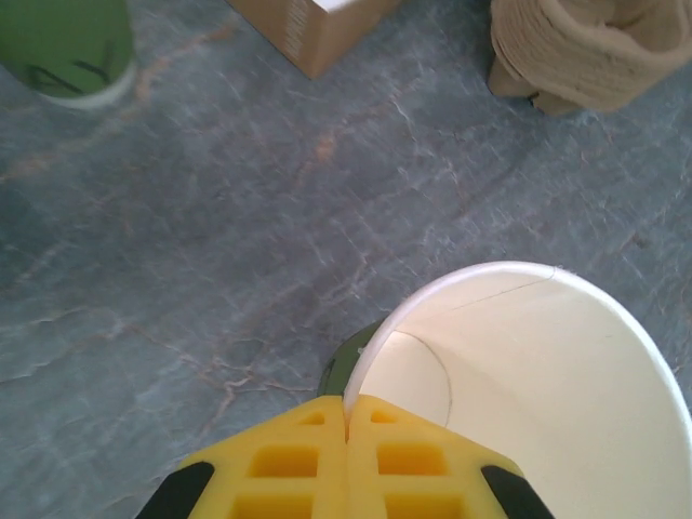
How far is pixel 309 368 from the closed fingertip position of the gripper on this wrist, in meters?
0.150

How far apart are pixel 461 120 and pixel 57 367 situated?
28.4 centimetres

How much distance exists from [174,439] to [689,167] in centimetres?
41.1

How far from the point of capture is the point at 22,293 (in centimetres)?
21.6

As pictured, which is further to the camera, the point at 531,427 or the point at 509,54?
the point at 509,54

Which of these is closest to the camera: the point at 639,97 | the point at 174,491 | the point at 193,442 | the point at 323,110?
the point at 174,491

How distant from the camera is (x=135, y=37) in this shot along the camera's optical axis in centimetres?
25.6

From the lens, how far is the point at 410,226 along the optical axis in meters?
0.270

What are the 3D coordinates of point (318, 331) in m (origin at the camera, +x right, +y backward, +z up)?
(-0.013, -0.245, -0.041)

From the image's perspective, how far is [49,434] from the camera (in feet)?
0.678

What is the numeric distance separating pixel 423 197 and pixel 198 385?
0.575ft

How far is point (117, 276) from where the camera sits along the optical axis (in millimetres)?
227

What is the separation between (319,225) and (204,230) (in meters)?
0.066

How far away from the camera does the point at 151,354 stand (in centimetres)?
22.4

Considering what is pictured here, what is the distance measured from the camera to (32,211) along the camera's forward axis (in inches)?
8.85

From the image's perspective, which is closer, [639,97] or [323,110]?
[323,110]

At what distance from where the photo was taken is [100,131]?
240mm

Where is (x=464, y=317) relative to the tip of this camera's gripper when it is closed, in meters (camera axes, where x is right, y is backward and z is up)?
(0.037, -0.039, 0.017)

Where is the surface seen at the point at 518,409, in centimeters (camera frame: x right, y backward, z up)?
(5.9, -14.1, -4.9)

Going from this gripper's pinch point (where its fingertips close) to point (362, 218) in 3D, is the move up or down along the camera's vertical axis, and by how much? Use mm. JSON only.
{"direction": "up", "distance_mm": 60}

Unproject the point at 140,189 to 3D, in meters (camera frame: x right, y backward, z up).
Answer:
(-0.113, -0.239, 0.040)

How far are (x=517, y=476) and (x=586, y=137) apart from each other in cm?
32.3

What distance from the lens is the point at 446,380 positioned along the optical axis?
6.40 inches

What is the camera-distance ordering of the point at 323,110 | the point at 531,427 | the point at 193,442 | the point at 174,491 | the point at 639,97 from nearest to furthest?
the point at 174,491, the point at 531,427, the point at 193,442, the point at 323,110, the point at 639,97

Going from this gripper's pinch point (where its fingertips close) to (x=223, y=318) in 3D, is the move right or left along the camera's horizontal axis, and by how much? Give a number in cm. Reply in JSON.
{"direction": "left", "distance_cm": 6.6}

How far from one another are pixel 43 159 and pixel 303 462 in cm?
24.1

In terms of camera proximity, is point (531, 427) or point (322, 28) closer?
point (531, 427)
